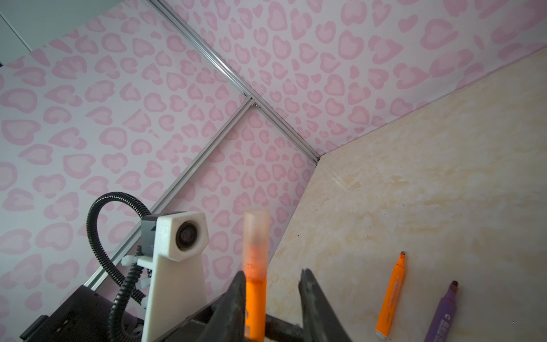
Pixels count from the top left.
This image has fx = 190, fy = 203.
Q: Between saying the purple pen near (x=443, y=317) is on the photo's right and saying it is on the photo's left, which is accurate, the first or the second?
A: the first
Q: To get the orange pen near (x=396, y=282) more centred, should the arm rotate the camera a bit right?
A: yes
